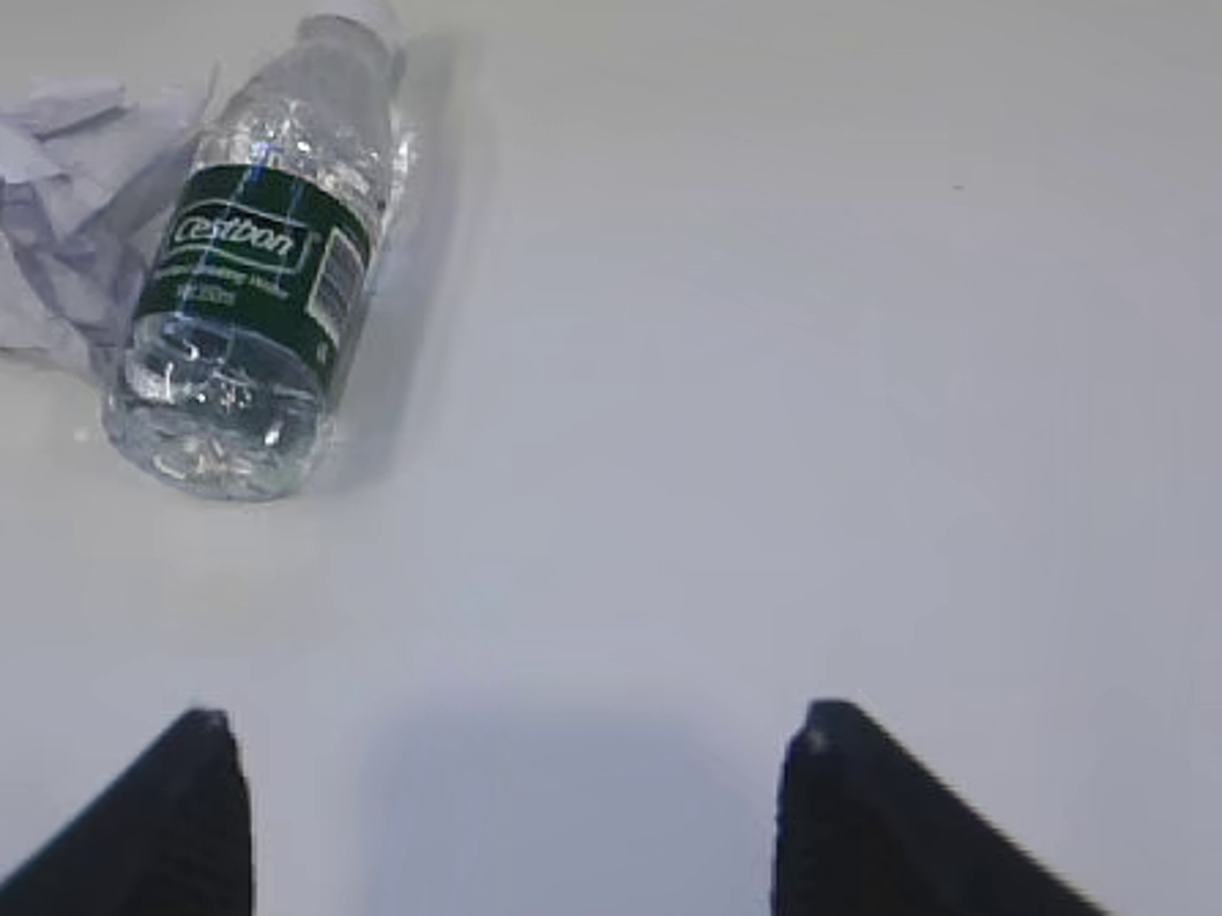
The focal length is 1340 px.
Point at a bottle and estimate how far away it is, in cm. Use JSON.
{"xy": [252, 296], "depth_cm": 36.9}
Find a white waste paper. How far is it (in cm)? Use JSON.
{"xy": [9, 241], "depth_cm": 38.2}
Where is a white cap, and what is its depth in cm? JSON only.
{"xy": [362, 6], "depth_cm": 44.2}
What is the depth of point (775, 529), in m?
0.364
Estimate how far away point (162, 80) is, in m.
0.503
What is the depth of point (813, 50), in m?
0.448
